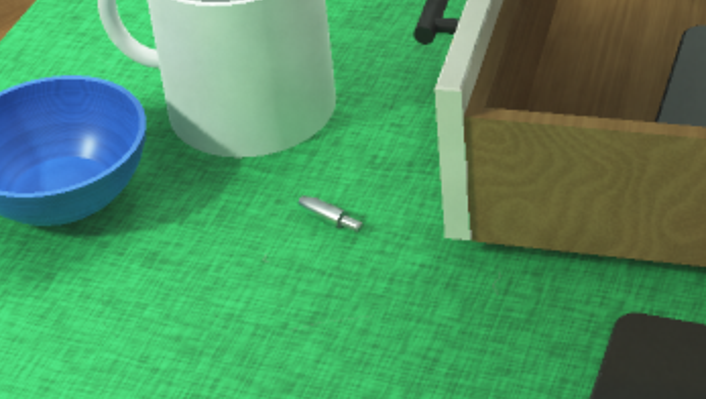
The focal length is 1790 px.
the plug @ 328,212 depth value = 875 millimeters
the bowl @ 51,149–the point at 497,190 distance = 252 millimeters
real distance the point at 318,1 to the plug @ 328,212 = 110 millimeters
